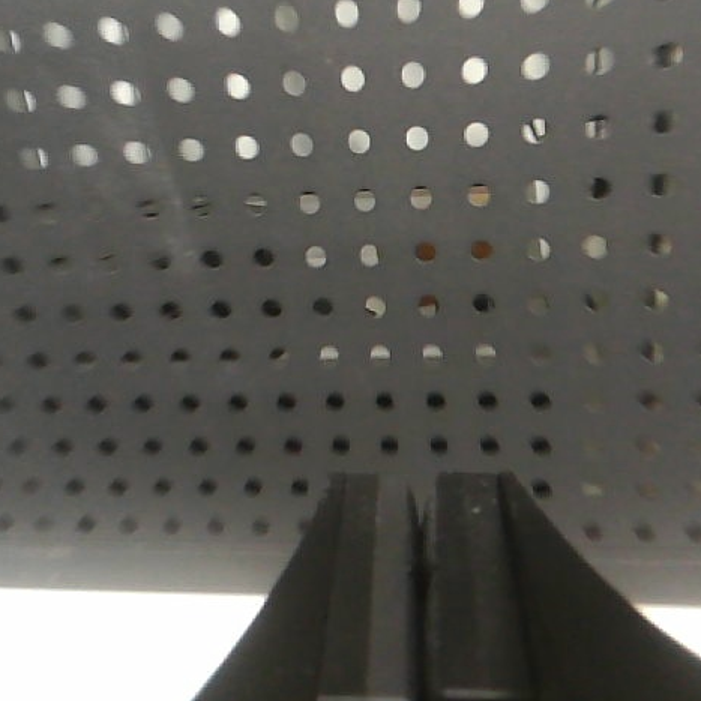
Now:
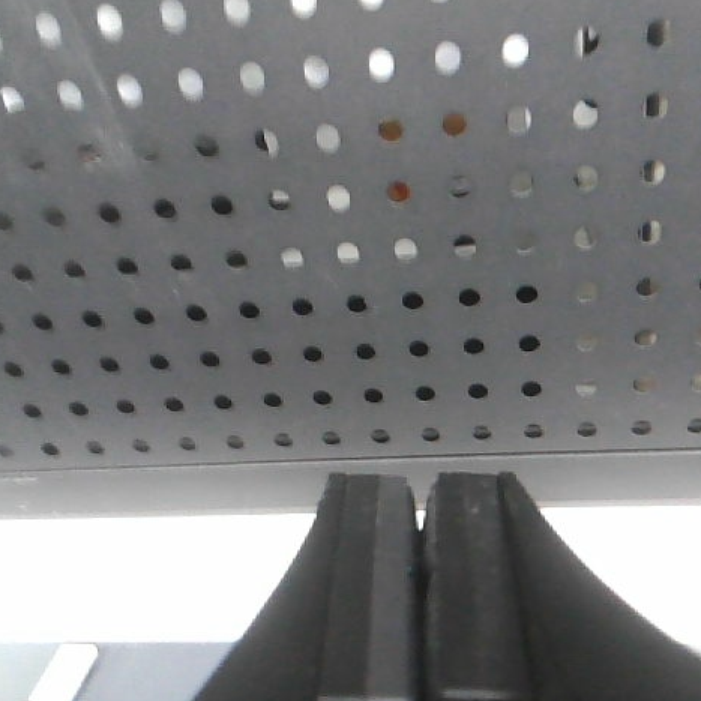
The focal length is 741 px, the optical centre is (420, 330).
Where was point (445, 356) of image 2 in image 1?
[462, 454]
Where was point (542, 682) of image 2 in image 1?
on the gripper
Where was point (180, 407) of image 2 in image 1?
[213, 489]
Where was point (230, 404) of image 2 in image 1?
[260, 489]
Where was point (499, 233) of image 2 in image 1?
[517, 344]
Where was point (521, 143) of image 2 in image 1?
[540, 268]
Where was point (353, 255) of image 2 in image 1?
[385, 356]
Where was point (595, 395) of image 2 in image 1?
[600, 498]
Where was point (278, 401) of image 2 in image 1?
[304, 489]
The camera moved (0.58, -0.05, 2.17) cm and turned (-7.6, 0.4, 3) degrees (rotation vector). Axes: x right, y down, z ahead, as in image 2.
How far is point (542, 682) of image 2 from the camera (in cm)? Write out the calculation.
Same point in image 1: it moves with the camera, so can't triangulate
Depth: about 6.7 cm
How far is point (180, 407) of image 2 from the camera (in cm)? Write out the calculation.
Same point in image 1: (213, 489)
Lens distortion: small
With the camera's turn undone = (213, 489) rotated by (7.6, -0.4, -3) degrees = (218, 399)
Parallax in x = 218 - 180 = 38 px
Pixels from centre = 218 - 420 = -202 px
Depth = (focal length * move right - pixels from centre * move ahead) / parallax = (741 * 0.58 - (-202) * 2.17) / 38 = (429.78 - (-438.34)) / 38 = 868.12 / 38 = 22.8 cm
